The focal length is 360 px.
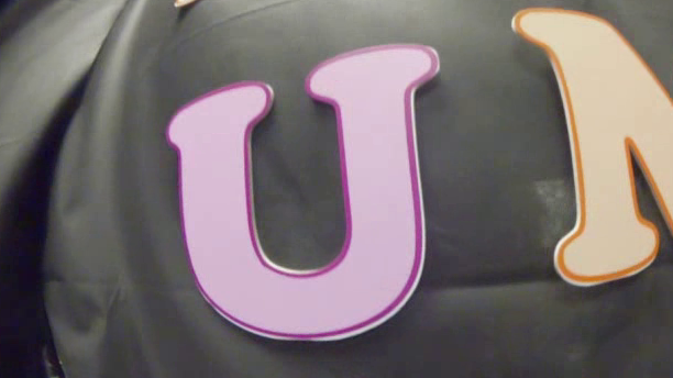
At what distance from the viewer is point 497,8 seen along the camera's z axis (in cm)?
32.4

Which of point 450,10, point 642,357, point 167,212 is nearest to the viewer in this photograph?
point 642,357

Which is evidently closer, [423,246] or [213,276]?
[423,246]

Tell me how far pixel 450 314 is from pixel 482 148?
0.531 feet

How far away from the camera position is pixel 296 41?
37.6cm

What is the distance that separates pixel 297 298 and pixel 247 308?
0.057 m

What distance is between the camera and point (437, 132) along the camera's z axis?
0.972 feet

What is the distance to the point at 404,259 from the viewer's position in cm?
28.1

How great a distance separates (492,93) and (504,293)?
20.2cm

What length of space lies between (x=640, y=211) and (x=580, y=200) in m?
0.064

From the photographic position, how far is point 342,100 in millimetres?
325

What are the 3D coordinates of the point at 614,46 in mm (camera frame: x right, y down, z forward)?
(247, -180, 252)

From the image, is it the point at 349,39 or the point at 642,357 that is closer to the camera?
the point at 642,357

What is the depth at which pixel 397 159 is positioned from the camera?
297mm

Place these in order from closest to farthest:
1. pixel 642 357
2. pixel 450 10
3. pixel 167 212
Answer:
1. pixel 642 357
2. pixel 450 10
3. pixel 167 212

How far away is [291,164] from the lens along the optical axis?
33.6 centimetres

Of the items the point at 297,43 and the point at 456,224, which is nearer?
the point at 456,224

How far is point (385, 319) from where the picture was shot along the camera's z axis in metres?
0.277

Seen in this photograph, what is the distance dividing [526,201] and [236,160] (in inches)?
10.69

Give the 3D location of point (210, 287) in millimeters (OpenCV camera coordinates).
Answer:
(-134, 103, 340)

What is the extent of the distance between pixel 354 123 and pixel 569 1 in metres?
0.310

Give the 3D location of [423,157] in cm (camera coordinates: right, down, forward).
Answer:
(7.1, -3.1, 29.4)

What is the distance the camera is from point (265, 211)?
0.335m
